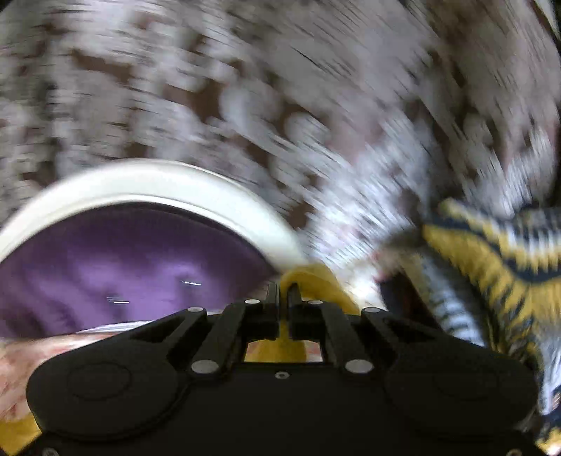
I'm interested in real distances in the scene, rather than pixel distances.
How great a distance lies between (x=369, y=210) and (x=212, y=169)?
0.635 ft

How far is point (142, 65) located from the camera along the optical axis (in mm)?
197

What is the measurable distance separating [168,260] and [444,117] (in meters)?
0.333

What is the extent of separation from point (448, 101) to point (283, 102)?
0.169 meters

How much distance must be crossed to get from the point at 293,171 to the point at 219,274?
0.142 meters

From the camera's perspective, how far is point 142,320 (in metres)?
0.275

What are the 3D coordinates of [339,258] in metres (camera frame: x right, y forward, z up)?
(0.070, 0.316, -0.033)

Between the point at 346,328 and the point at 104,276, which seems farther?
the point at 104,276

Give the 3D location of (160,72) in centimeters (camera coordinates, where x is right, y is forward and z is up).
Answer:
(-12.5, 20.9, 16.1)

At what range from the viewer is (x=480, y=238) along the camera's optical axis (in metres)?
0.158

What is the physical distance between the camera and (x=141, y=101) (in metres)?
0.222

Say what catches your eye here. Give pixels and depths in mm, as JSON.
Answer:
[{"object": "patterned curtain", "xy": [281, 88], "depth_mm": 224}]

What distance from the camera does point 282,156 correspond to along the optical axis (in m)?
0.272

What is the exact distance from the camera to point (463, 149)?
22.0 centimetres

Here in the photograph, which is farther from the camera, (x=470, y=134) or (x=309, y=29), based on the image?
(x=470, y=134)

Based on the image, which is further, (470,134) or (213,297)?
(213,297)

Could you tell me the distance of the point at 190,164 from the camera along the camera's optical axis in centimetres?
27.6

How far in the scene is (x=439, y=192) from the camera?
263 mm
